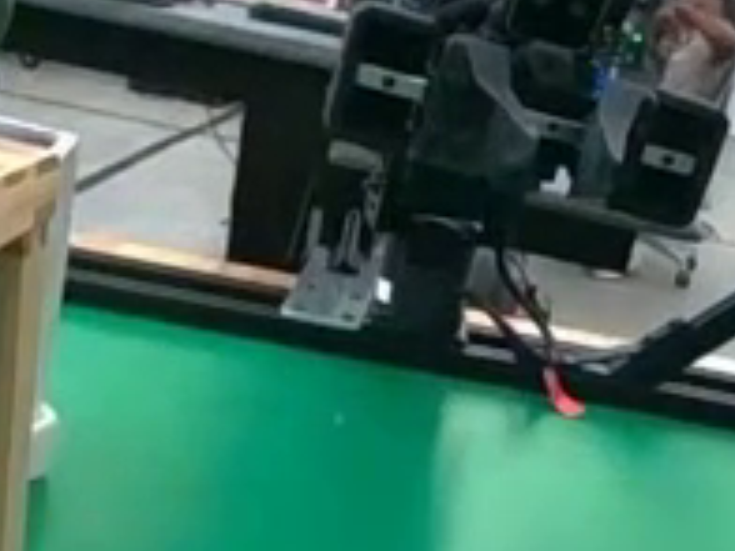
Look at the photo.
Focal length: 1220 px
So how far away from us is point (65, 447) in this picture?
22.7 inches
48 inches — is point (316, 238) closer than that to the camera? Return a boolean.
True
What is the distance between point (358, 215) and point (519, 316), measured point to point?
5.3 inches
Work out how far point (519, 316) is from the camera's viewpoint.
33.0 inches
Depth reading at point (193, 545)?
19.7 inches
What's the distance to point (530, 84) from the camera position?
22.9 inches
